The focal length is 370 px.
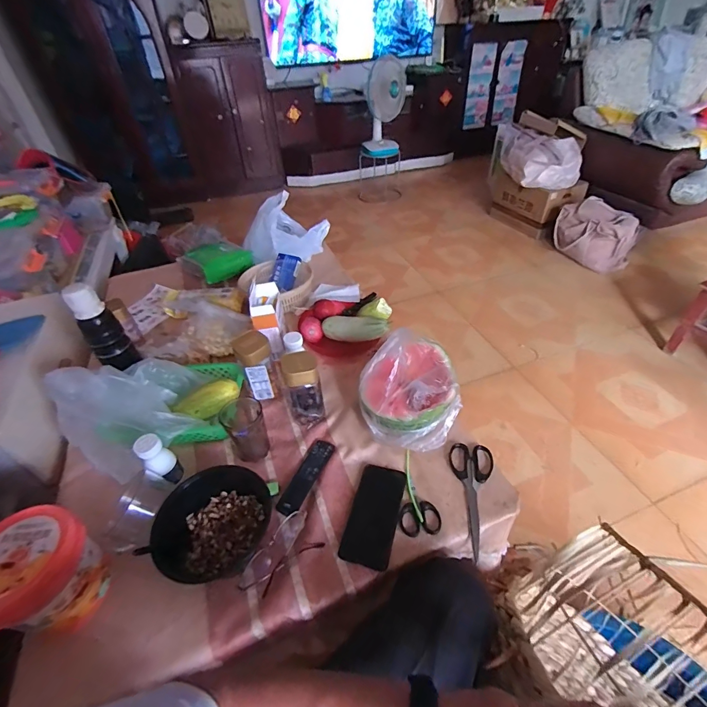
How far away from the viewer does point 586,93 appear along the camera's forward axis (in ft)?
6.698

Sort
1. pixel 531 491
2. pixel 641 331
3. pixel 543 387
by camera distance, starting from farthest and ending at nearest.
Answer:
1. pixel 641 331
2. pixel 543 387
3. pixel 531 491

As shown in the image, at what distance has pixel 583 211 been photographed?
1.884m

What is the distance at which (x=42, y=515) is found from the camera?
508mm

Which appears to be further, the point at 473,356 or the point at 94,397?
the point at 473,356

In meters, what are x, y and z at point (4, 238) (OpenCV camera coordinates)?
(-0.964, -0.317, 1.046)

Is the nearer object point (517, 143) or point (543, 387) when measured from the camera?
point (543, 387)

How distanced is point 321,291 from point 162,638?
826 mm

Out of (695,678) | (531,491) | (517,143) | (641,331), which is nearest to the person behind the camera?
(695,678)

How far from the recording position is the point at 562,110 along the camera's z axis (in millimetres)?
2183

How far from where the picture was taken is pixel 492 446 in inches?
45.56

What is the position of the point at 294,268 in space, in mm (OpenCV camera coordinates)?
(-170, -244, 1084)

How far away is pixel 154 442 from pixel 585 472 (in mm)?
1123

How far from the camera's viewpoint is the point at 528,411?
124.9 cm

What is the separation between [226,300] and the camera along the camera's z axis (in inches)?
41.15

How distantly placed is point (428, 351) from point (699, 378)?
51.30 inches

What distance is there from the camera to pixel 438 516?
595 mm

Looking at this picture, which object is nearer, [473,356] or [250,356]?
[250,356]

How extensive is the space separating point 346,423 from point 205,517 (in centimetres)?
29.2

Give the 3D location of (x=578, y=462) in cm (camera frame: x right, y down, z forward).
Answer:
(67.1, 32.6, 110.1)

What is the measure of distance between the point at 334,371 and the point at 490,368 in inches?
32.58

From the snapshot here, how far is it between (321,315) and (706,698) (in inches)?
39.27

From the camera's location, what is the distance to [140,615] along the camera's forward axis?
503 millimetres
